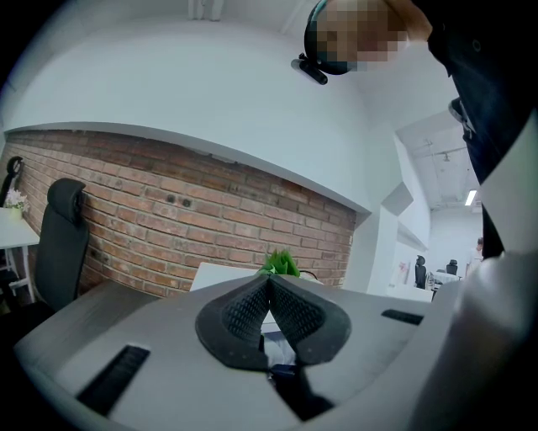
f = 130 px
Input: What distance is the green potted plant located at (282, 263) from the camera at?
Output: About 0.297 m from the camera.
